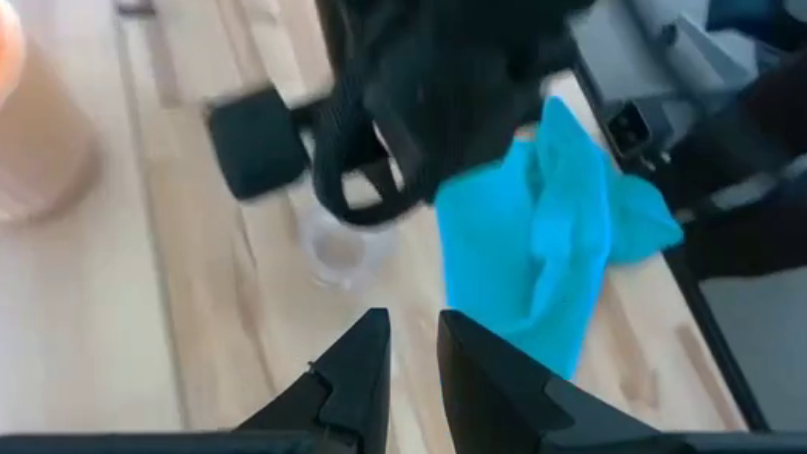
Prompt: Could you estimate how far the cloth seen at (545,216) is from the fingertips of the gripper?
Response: 0.356 m

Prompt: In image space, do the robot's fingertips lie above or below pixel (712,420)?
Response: above

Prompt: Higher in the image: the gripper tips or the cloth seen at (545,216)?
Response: the cloth seen at (545,216)

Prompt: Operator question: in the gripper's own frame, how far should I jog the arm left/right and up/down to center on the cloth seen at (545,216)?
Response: 0.141 m to the right, then 0.071 m down

